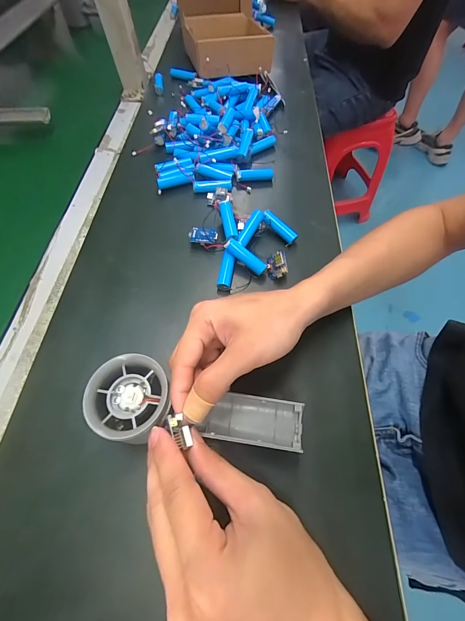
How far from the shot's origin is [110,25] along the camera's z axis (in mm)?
412

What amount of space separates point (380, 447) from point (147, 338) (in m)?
0.38

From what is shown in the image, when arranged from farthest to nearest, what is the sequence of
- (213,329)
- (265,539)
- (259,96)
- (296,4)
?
(296,4), (259,96), (213,329), (265,539)

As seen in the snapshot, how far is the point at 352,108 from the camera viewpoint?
842 millimetres

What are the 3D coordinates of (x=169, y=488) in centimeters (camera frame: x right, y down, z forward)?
(-3.4, 9.6, 17.8)

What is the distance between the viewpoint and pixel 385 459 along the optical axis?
376 millimetres

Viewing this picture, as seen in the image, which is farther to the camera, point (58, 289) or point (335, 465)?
point (335, 465)

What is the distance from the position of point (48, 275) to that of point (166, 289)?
0.669ft

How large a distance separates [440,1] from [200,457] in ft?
3.55

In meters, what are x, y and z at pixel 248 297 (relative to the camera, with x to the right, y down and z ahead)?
(0.013, -0.012, 0.231)

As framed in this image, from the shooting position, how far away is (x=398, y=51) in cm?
72.5

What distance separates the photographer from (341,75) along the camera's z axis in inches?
31.78

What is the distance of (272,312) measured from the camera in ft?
0.73

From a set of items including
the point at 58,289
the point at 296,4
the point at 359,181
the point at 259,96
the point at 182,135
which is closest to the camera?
the point at 58,289

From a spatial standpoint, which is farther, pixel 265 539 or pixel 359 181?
pixel 359 181

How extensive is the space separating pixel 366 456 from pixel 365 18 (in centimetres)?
98.6

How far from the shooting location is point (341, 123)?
2.869 feet

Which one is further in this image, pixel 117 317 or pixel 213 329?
pixel 117 317

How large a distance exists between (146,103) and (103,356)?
1.450 feet

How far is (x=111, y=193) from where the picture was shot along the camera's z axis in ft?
1.30

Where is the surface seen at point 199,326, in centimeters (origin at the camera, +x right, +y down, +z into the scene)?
(-2.4, 1.0, 22.6)

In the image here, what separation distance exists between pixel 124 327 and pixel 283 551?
1.351 ft

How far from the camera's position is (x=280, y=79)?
52.6 centimetres
